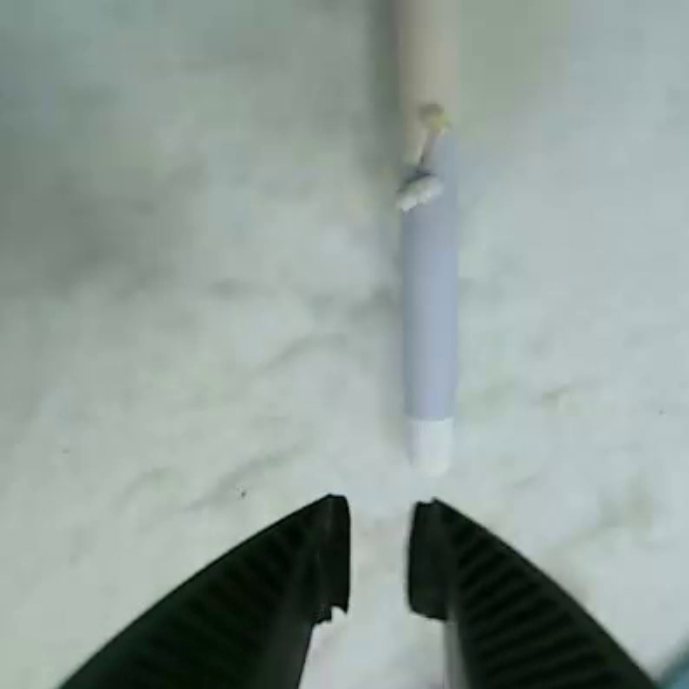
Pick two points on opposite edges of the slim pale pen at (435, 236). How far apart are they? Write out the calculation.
Physical span ≈ 1.4 cm
Endpoints: (400, 237), (459, 236)
Apparent span = √((459 - 400)² + (237 - 236)²) = 59 px
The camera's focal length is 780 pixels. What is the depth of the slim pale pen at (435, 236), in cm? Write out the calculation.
Distance from the camera = focal length × physical span / apparent span = 780 × 1.4 / 59 = 18.5 cm
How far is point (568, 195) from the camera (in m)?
0.18
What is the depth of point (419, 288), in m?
0.18
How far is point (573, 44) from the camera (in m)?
0.17
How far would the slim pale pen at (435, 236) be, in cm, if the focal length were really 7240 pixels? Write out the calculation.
Distance from the camera = focal length × physical span / apparent span = 7240 × 1.4 / 59 = 171.8 cm
